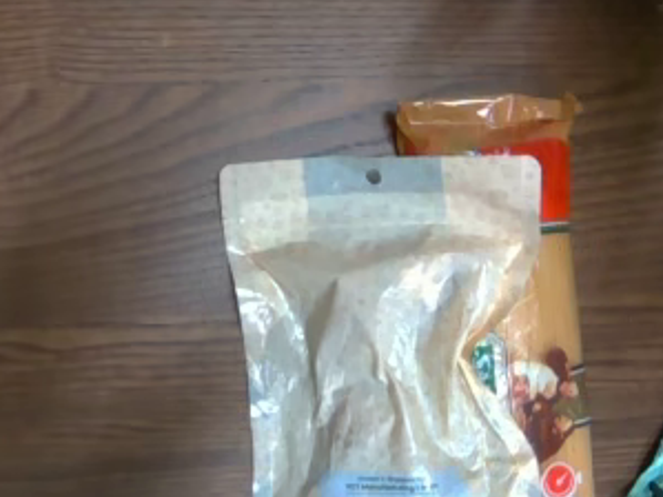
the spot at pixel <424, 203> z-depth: 35 cm.
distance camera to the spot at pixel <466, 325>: 35 cm.
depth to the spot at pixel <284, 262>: 38 cm.
